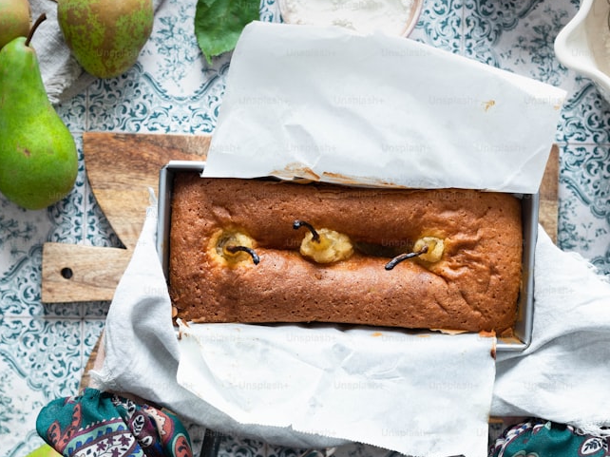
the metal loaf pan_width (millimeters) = 121
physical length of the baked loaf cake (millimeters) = 275
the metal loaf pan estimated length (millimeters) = 298
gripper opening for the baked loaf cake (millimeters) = 105
